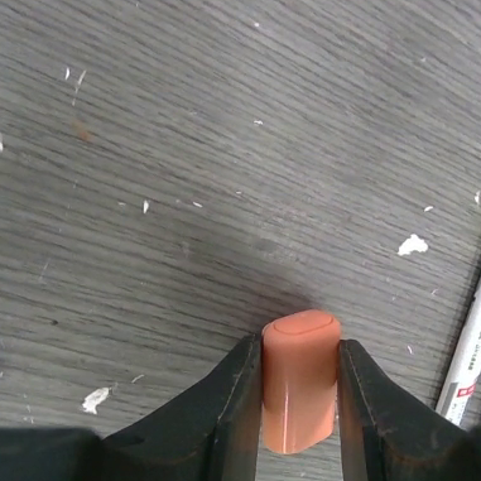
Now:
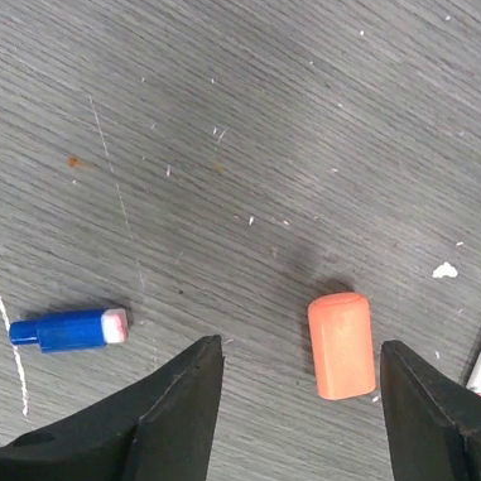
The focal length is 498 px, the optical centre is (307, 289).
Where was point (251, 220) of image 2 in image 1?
[146, 206]
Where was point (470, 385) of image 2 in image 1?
[449, 379]
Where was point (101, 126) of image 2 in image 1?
out of view
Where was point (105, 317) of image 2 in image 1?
out of view
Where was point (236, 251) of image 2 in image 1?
[130, 254]
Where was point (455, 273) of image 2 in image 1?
[424, 246]
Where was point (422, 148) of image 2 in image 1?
[374, 83]
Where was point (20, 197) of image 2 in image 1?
out of view
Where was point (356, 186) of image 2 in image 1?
[290, 143]
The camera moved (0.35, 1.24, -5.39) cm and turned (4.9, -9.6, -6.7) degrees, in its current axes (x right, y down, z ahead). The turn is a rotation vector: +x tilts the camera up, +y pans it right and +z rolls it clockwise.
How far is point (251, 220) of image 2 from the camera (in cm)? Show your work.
Match in image 1: (146, 206)
Lens distortion: small
With the camera's turn undone = (146, 206) rotated by (-4.9, 9.6, 6.7) degrees = (243, 239)
Shift in y = 239 − 220 = 19 px
Pixels from centre = 239 − 289 = -50 px
Depth = (focal length × move down − pixels from centre × move ahead) / shift = (498 × 1.24 − (-50) × (-5.39)) / 19 = (617.52 − 269.5) / 19 = 348.02 / 19 = 18.3 cm
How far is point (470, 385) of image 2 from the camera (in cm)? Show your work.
Match in image 1: (449, 379)
Lens distortion: small
With the camera's turn undone = (449, 379) rotated by (-4.9, 9.6, 6.7) degrees = (533, 454)
Shift in y = 454 − 385 = 69 px
Pixels from centre = 454 − 289 = 165 px
Depth = (focal length × move down − pixels from centre × move ahead) / shift = (498 × 1.24 − 165 × (-5.39)) / 69 = (617.52 − (-889.35)) / 69 = 1506.87 / 69 = 21.8 cm
